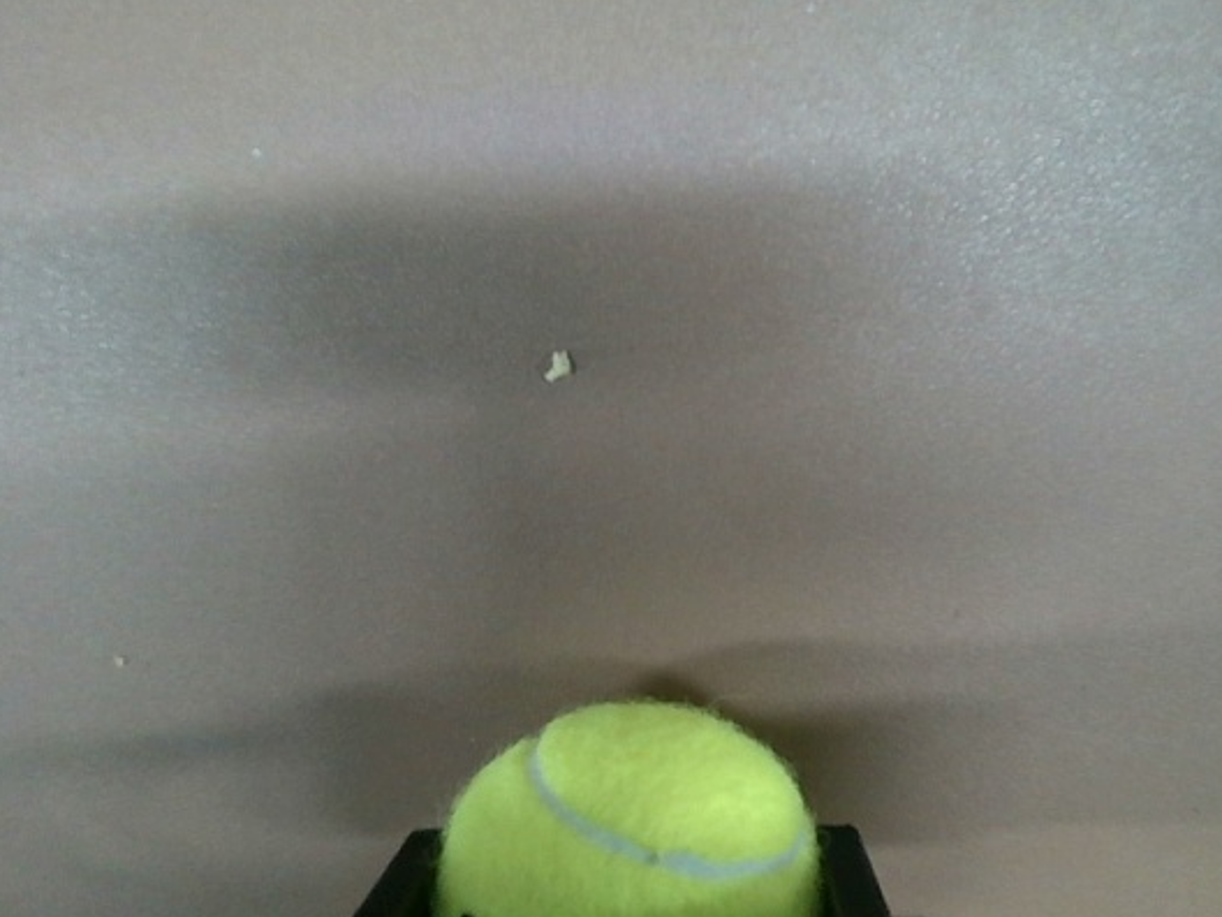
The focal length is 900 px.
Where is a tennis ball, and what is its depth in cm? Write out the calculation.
Position in the image: (628, 881)
Endpoints: (438, 896), (818, 896)
Size in the image = 818 - 438 = 380 px
True size ≈ 5.5 cm
Distance = focal length × true size / size in the image = 900 × 5.5 / 380 = 13.0 cm
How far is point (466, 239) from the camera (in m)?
0.15
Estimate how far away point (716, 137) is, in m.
0.14
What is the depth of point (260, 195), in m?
0.15
